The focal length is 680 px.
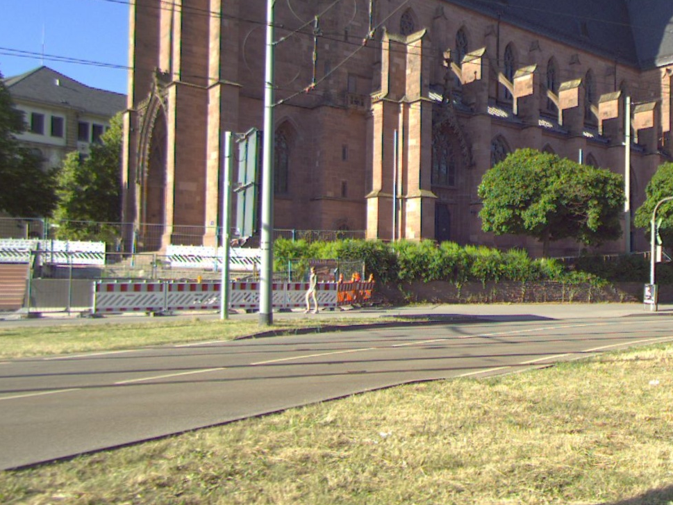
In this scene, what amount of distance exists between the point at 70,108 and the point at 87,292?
2532 inches

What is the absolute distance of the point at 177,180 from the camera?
134 feet

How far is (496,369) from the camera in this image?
34.7 feet

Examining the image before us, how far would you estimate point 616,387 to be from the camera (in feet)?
28.1

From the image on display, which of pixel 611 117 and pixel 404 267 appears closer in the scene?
pixel 404 267

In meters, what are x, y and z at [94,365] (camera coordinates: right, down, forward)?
(-3.65, 1.68, 11.47)

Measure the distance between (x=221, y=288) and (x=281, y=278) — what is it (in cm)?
481

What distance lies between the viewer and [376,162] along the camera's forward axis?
42.2m

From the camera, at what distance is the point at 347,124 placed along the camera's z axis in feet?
148

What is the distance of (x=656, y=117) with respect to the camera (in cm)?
5960

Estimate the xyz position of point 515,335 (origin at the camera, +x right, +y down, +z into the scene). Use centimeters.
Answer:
(450, 202, 1675)

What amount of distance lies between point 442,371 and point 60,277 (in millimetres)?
20784

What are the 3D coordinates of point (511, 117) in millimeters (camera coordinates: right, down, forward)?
(12591, -9430, 48046)

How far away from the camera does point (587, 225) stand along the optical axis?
33.0 m

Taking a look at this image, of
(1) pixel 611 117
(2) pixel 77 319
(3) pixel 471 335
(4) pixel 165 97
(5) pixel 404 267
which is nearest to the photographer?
(3) pixel 471 335

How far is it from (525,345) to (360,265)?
17368 mm

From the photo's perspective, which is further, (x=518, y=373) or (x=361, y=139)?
(x=361, y=139)

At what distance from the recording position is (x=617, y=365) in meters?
11.2

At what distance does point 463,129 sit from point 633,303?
17.1m

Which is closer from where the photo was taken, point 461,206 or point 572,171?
point 572,171

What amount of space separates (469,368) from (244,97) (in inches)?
1373

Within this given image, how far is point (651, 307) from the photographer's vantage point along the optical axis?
3135 cm

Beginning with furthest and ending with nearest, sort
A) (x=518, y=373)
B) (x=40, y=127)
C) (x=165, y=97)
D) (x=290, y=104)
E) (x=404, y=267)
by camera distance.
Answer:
1. (x=40, y=127)
2. (x=290, y=104)
3. (x=165, y=97)
4. (x=404, y=267)
5. (x=518, y=373)
